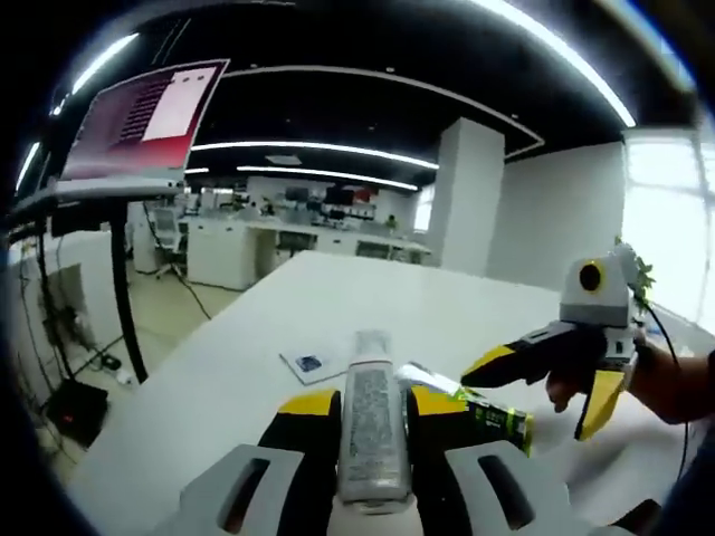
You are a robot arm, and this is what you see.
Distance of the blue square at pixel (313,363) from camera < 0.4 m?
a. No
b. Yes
b

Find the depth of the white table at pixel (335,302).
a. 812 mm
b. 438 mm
b

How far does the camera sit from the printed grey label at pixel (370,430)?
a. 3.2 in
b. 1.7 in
a

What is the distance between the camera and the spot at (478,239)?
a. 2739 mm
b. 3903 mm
a

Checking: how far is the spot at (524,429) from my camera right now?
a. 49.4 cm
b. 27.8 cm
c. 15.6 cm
c

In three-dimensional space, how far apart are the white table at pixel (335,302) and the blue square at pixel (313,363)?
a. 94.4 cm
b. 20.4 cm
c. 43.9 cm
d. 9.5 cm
b

